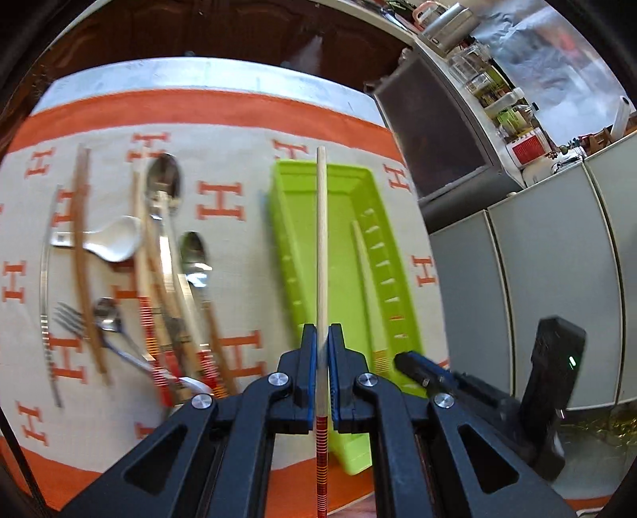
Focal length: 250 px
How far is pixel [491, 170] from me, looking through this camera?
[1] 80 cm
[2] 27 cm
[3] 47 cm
[3] 47 cm

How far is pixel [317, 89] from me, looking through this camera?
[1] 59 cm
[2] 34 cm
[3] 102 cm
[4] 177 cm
[2] 34 cm

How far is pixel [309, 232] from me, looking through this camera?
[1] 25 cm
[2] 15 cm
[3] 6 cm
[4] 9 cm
[1] 25 cm

